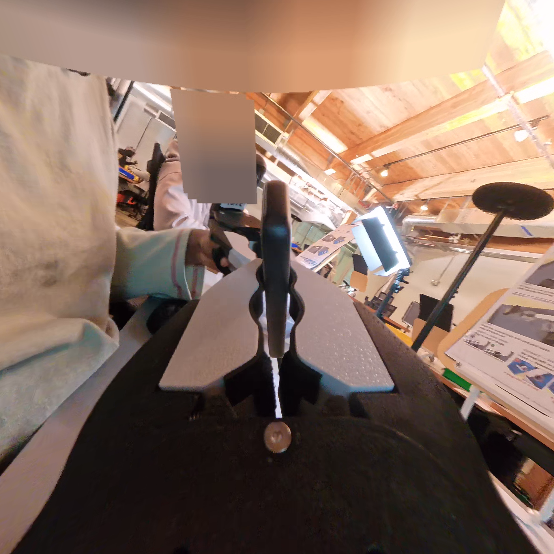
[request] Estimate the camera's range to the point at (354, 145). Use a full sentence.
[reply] The point at (354, 145) has a depth from the camera of 4548 millimeters.
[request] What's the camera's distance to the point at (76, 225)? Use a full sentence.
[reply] The estimated depth of the point at (76, 225) from the camera is 201 millimeters.
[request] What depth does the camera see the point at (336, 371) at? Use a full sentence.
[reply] The distance between the lens and the point at (336, 371) is 68 millimeters.
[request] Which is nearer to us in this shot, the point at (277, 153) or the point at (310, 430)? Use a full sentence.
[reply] The point at (277, 153) and the point at (310, 430) differ in depth, and the closer of them is the point at (310, 430).
